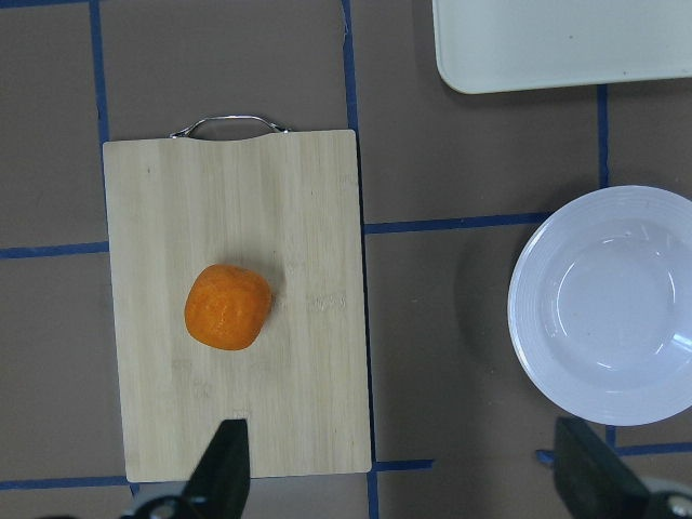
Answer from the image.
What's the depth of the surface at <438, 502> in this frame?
Approximately 515 mm
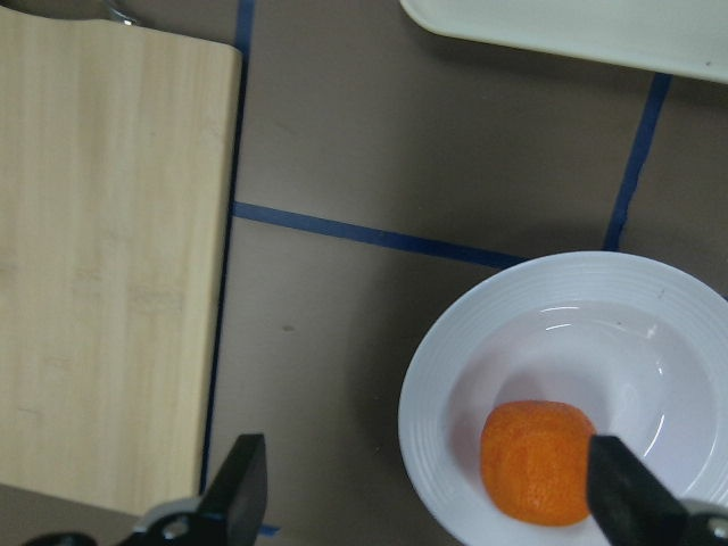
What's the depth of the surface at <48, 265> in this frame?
Approximately 363 mm
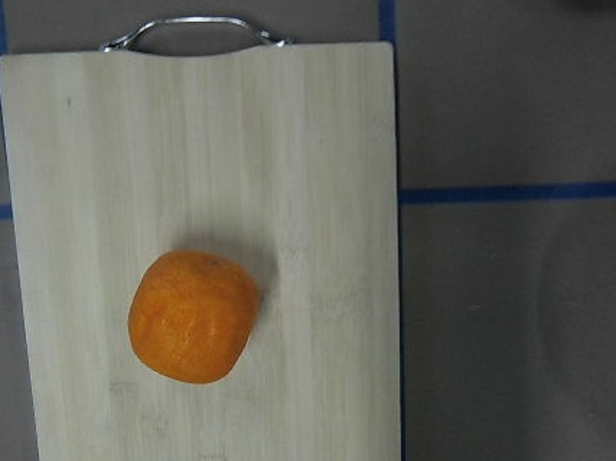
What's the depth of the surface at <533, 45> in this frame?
Approximately 413 mm
